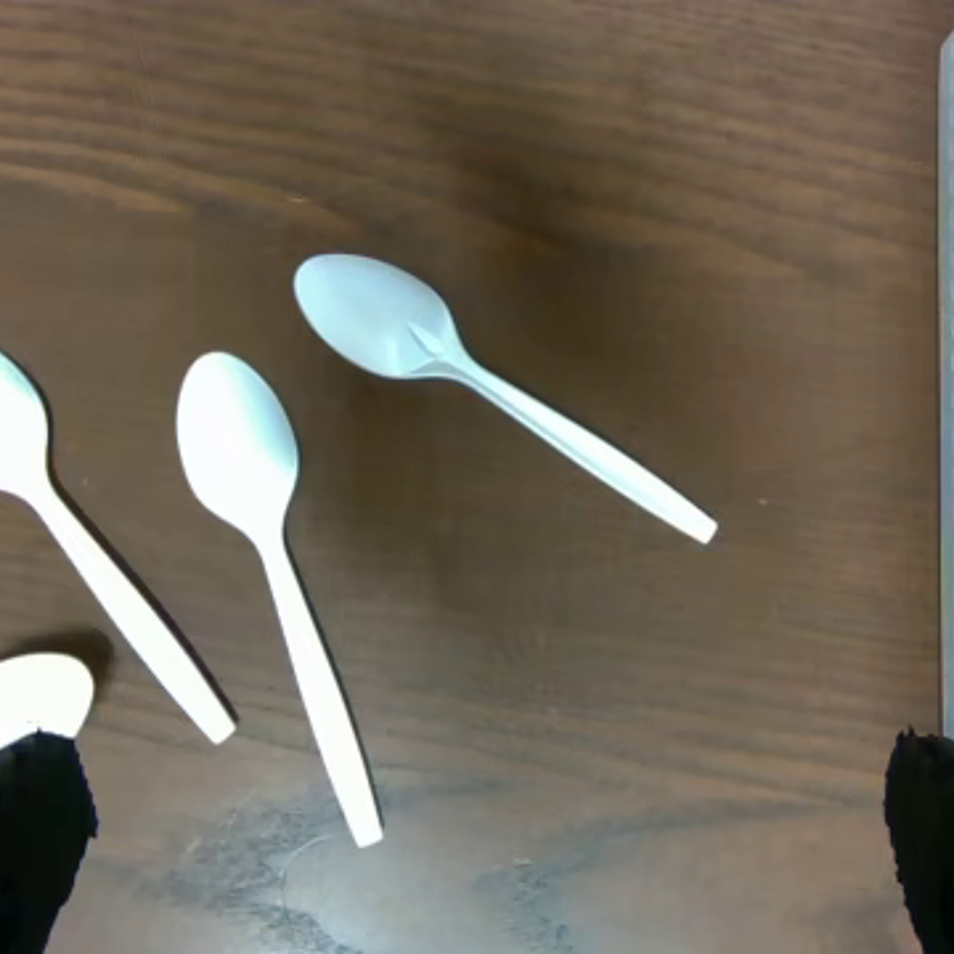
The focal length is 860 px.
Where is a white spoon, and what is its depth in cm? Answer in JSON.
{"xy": [239, 451], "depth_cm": 28.5}
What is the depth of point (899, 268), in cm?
31.4
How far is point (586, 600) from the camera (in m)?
0.287
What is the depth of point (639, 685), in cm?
28.4
